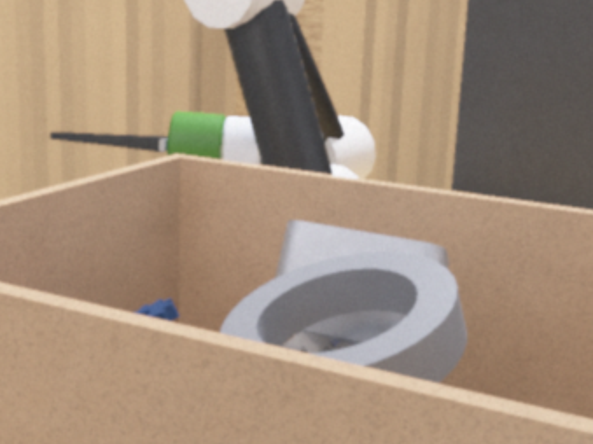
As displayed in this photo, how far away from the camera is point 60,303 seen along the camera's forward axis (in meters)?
0.35

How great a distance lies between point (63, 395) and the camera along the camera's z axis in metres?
0.36

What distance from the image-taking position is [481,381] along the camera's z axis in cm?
59.0

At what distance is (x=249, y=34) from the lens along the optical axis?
0.78 metres

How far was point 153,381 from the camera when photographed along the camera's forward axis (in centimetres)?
33.5

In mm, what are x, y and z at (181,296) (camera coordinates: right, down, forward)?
(-89, 57, 684)

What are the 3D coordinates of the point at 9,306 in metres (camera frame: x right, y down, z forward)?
(-0.117, 0.034, 0.360)

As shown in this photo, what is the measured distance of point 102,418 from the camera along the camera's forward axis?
35.1 cm

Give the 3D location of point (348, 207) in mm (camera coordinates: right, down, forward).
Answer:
(35, -10, 606)

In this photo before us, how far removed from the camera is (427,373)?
371 mm

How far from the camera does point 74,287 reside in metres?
0.57

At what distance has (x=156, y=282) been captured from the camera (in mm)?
653
